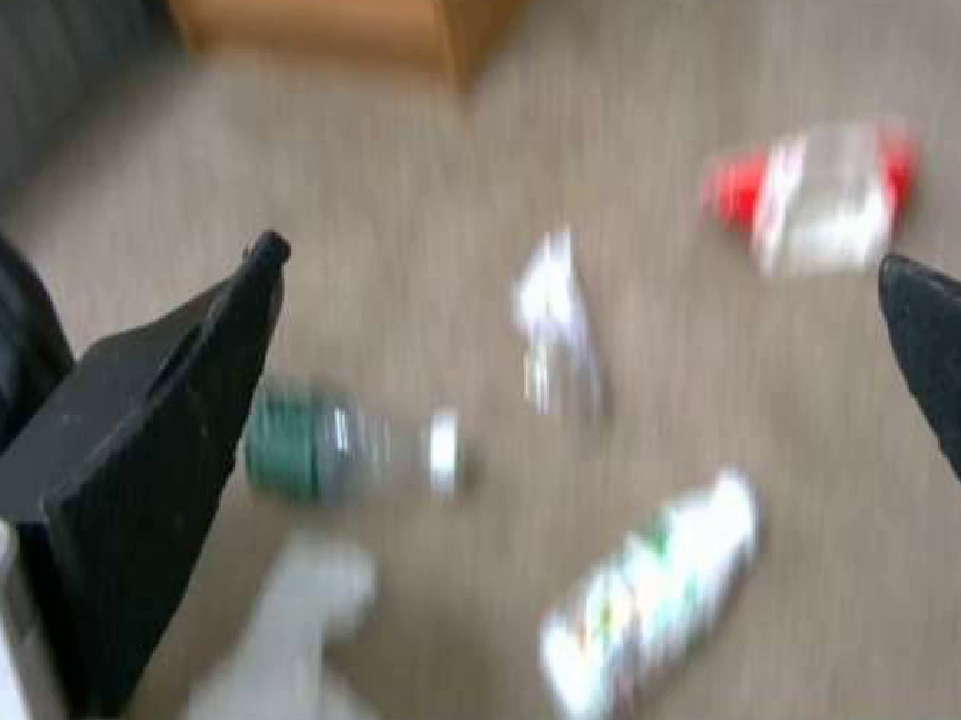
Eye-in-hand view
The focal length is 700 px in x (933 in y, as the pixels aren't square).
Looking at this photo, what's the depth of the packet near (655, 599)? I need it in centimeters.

~38.8 cm

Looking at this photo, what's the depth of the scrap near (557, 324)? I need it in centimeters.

~53.0 cm

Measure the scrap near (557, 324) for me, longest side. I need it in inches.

~5.7 in

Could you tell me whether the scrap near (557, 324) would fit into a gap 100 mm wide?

Yes

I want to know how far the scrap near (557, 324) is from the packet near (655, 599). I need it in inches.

~7.3 in

